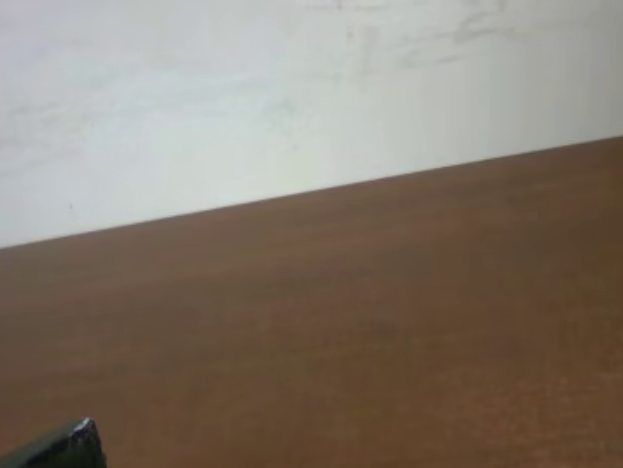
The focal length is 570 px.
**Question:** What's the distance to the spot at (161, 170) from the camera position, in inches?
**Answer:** 25 inches

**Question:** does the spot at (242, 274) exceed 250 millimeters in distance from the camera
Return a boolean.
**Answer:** true

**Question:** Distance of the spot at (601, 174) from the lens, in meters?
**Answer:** 0.52 meters

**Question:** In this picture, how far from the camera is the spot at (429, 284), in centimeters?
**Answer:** 43 centimeters

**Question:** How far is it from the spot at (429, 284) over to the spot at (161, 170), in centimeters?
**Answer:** 35 centimeters

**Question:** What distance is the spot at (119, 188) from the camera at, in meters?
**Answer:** 0.66 meters

